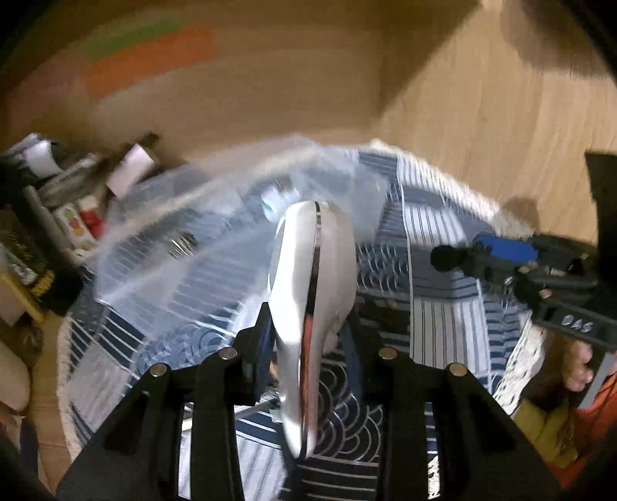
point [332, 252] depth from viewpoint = 0.098 m
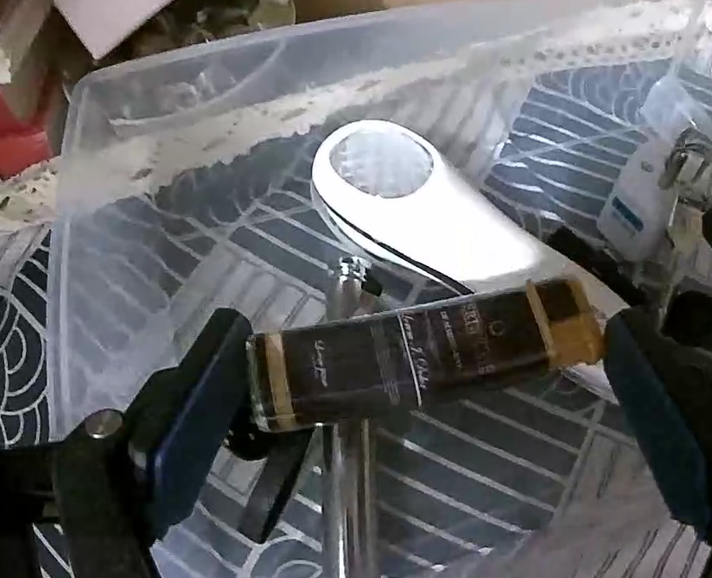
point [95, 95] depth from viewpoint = 0.142 m
